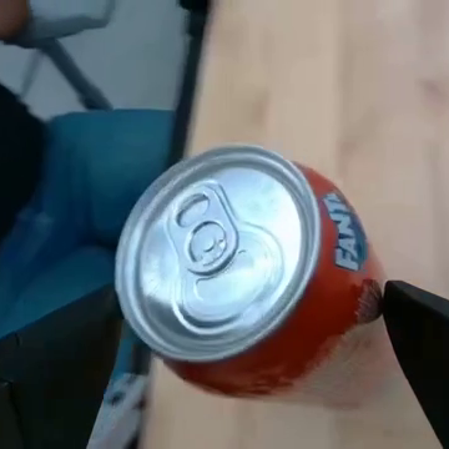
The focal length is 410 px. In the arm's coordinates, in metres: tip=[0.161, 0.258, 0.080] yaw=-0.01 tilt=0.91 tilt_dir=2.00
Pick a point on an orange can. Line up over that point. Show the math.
Orange can: at (242, 270)
Where the gripper would land: (259, 294)
Gap right in the image ≈ 0.007 m (as if seen from straight overhead; perspective puts the point's pixel left of the landing spot)
Gap up in the image ≈ -0.001 m
Image right, in the arm's axes = (cos(yaw), sin(yaw)) = (cos(-0.01), sin(-0.01)) = (1.000, -0.010)
Image up, in the arm's axes = (-sin(yaw), cos(yaw)) = (0.010, 1.000)
Move = gap right · image right + gap up · image up = 0.007 · (1.000, -0.010) + (-0.001) · (0.010, 1.000) = (0.007, -0.001) m
Goal = tip + move = (0.161, 0.258) + (0.007, -0.001) = (0.168, 0.257) m
Length of the move = √(0.007² + (-0.001)²) = 0.007 m
Already lined up (within 0.02 m)? 0.007 < 0.02, so yes
